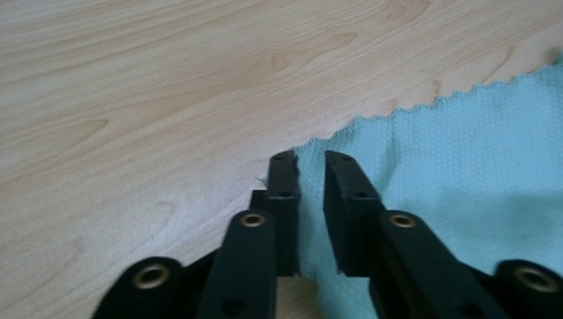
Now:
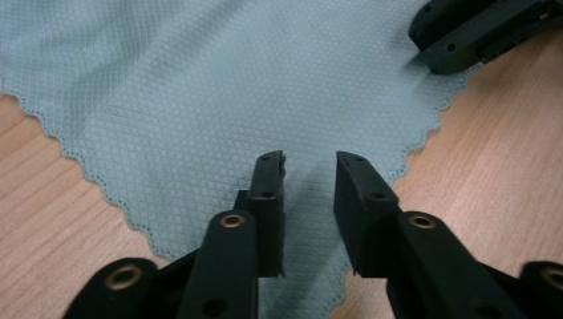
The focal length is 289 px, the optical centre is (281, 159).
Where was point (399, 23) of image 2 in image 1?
out of view
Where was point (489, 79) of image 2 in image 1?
out of view
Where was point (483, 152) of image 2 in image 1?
out of view
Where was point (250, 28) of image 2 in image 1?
out of view
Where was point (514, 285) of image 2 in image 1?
on the gripper
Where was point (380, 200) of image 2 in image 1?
on the gripper
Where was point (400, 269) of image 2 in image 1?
on the gripper
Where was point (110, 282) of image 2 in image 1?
on the gripper
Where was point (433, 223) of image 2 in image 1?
on the gripper
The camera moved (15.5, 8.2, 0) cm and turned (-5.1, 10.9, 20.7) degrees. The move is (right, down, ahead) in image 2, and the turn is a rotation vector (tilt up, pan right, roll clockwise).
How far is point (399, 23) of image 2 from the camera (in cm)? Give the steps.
Same point in image 1: out of view, so can't triangulate
Depth ≈ 15.0 cm
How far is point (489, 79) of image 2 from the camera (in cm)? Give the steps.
Same point in image 1: out of view, so can't triangulate
Depth ≈ 13.9 cm
